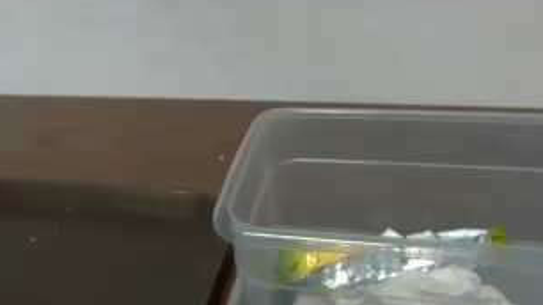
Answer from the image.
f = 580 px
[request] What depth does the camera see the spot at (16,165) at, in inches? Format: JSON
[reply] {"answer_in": 20.0}
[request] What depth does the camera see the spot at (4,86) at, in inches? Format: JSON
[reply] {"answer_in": 25.6}
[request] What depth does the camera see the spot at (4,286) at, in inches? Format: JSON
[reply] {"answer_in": 14.5}
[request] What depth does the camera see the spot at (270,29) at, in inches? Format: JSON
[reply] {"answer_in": 22.4}
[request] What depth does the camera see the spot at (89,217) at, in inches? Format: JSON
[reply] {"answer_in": 17.2}
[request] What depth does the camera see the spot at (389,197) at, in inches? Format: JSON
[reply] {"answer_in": 13.7}
